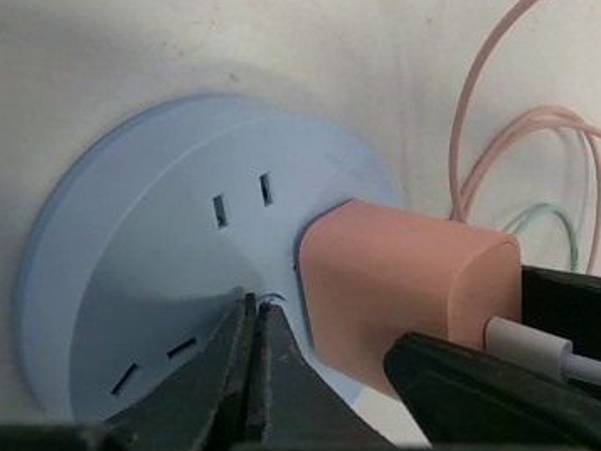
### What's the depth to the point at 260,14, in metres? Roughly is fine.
The camera is 0.17 m from the point at 260,14.

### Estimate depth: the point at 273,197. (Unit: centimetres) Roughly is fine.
I'd say 15 cm.

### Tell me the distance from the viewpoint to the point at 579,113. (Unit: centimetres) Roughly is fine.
Its depth is about 30 cm.

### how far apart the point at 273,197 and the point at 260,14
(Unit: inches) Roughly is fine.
About 2 in, straight-line.

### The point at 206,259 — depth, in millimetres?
It's 140 mm away.

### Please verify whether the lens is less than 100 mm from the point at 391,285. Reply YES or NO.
NO

